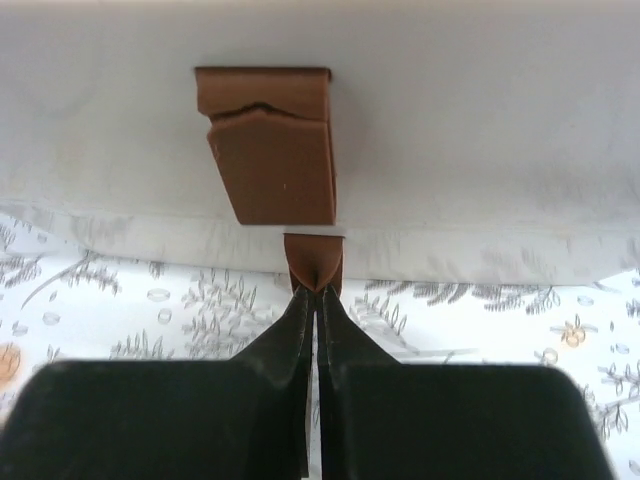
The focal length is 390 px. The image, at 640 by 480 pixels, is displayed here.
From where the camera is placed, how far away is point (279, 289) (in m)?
0.189

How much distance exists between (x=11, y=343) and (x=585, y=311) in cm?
27.3

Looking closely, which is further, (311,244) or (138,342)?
(138,342)

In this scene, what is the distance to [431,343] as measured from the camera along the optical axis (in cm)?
17.6

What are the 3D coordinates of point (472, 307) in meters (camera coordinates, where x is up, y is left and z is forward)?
(-0.029, -0.069, 0.179)

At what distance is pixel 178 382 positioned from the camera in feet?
0.108

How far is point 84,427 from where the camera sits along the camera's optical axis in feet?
0.101

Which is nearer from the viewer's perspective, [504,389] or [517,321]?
[504,389]

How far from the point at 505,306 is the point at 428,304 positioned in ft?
0.113

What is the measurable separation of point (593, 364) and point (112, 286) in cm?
22.6

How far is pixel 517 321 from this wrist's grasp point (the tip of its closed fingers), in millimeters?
95

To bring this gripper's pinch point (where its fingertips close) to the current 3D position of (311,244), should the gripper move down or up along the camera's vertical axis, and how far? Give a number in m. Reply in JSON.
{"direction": "up", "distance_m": 0.019}

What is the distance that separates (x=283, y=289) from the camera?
0.619 ft

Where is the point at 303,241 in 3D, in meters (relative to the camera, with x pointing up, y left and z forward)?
(0.001, 0.006, 0.132)

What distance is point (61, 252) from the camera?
0.669ft

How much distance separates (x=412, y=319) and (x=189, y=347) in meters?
0.105

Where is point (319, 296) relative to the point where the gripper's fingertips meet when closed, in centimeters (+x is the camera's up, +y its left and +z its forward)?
(0.2, -0.1, -1.7)

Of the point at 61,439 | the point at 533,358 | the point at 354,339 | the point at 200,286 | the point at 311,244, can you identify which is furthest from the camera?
the point at 200,286

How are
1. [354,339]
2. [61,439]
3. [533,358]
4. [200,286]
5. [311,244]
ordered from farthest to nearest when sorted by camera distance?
1. [200,286]
2. [533,358]
3. [311,244]
4. [354,339]
5. [61,439]

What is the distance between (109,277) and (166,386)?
0.622 ft

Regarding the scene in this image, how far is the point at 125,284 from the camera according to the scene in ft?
0.643

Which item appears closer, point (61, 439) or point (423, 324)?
point (61, 439)

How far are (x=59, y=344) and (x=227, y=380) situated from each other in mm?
201

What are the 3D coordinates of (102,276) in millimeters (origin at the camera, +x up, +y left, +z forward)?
(-16, 111, 198)

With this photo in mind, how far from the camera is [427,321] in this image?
179 millimetres

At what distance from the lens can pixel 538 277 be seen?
0.557ft

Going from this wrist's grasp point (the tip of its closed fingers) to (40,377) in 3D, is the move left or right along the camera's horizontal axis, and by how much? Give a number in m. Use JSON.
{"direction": "left", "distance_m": 0.023}
